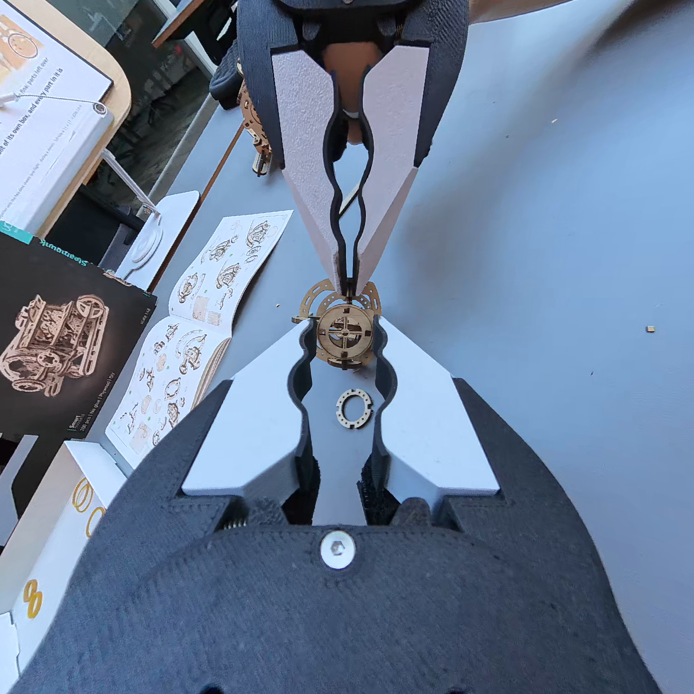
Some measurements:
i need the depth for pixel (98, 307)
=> about 13.7in
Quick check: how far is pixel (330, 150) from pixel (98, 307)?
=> about 14.2in
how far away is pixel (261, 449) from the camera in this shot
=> about 2.8in
